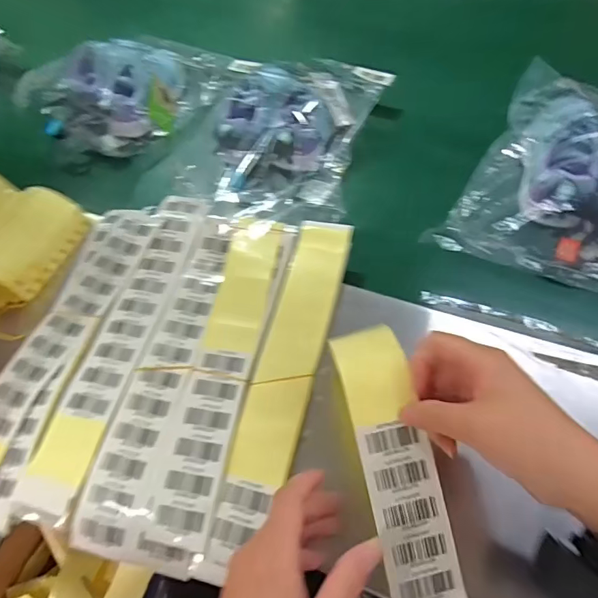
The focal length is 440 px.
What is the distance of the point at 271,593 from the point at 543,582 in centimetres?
16.2

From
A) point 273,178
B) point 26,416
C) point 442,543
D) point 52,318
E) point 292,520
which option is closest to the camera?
point 292,520

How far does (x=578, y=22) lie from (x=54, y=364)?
114.2 centimetres

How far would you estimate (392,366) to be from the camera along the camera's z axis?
336 millimetres

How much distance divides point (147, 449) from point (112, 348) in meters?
0.105

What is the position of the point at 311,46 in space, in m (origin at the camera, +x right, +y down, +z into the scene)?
(0.037, -0.732, 1.239)

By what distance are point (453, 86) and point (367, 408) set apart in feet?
3.785

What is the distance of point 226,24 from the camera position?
1.191 meters

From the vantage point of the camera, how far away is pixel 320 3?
1.138 m

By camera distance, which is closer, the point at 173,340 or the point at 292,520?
the point at 292,520

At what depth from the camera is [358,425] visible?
321mm

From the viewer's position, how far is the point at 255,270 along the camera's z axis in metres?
0.443

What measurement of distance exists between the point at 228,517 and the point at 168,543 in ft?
0.162

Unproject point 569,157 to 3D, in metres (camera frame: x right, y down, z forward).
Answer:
(0.290, -0.152, 0.467)

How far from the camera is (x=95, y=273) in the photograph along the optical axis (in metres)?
0.460

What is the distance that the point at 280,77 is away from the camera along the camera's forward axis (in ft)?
1.830

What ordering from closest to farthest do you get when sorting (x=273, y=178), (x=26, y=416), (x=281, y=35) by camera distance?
(x=26, y=416) → (x=273, y=178) → (x=281, y=35)

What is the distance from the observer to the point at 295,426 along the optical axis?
14.71 inches

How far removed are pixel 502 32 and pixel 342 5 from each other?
0.407 meters

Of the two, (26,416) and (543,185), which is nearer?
(26,416)

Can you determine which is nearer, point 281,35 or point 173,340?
point 173,340

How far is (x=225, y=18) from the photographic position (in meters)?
1.176

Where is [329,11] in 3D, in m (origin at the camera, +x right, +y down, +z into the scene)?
(0.081, -0.775, 1.150)
